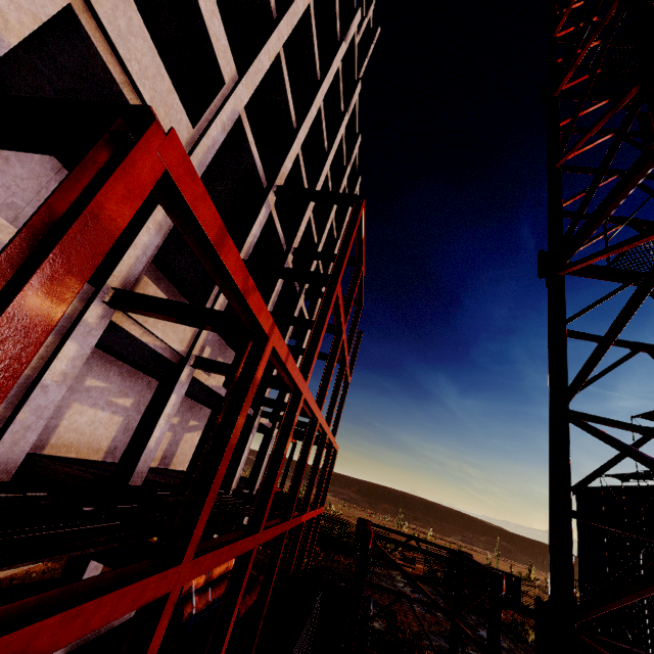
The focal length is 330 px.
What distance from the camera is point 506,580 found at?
5844 mm

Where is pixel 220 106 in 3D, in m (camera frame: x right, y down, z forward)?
(-3.14, -6.48, 9.62)

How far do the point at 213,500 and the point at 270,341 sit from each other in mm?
2814

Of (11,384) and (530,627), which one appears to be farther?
(530,627)

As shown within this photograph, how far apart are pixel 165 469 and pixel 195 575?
44.9 ft

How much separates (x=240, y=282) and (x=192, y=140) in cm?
653

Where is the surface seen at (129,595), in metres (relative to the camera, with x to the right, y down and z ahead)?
(-2.23, 3.02, 3.69)

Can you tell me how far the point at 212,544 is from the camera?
255 inches

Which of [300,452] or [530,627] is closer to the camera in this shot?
[300,452]

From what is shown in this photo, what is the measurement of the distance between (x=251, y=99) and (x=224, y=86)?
19.2 ft

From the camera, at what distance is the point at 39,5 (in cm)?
495

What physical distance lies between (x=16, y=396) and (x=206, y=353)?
1330cm

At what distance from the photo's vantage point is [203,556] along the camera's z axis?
5.39m

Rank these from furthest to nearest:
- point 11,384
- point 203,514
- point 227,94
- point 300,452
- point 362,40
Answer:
point 362,40
point 300,452
point 227,94
point 203,514
point 11,384

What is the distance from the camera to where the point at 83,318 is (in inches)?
263

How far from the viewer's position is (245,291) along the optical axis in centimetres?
491

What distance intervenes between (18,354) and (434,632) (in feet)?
78.7

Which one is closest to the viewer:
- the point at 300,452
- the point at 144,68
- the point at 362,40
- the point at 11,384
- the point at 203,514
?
the point at 11,384

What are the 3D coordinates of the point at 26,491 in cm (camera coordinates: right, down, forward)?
(-497, 271, 540)

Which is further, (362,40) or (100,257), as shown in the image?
(362,40)

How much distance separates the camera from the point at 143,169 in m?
2.71

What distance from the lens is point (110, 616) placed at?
3.46 meters

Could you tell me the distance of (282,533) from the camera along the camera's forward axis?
11789 millimetres
